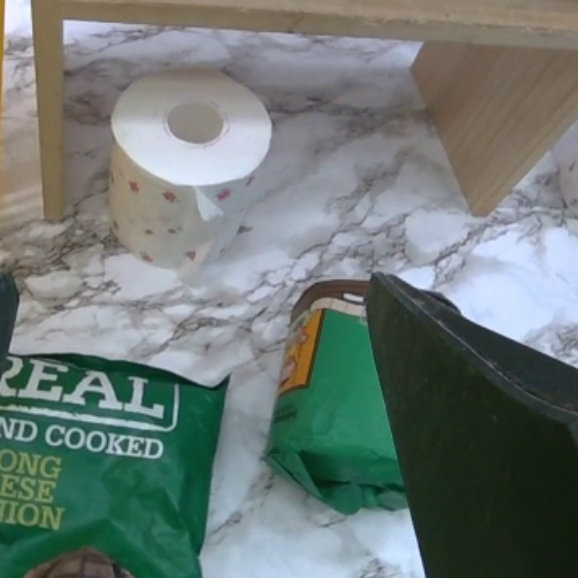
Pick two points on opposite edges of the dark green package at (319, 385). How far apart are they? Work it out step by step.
Actual size ≈ 13.5 cm
Endpoints: (303, 295), (342, 511)
Apparent size = sqrt((342 - 303)^2 + (511 - 295)^2) = 219 px
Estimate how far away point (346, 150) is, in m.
0.61
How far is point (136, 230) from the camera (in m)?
0.47
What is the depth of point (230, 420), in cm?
44.0
